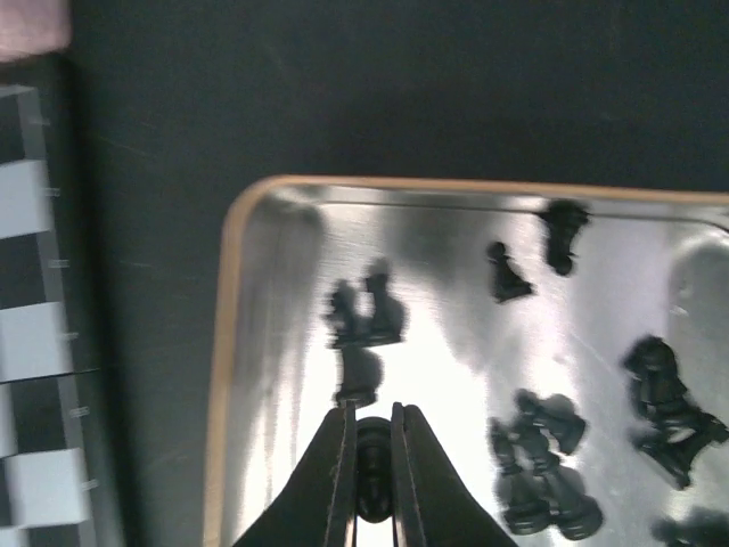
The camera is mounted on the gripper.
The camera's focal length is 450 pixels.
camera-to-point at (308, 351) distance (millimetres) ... 189
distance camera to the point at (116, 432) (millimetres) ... 197
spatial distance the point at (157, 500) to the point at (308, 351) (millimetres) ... 102
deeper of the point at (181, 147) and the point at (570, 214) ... point at (181, 147)
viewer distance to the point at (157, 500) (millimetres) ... 203
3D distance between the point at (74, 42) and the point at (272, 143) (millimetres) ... 111
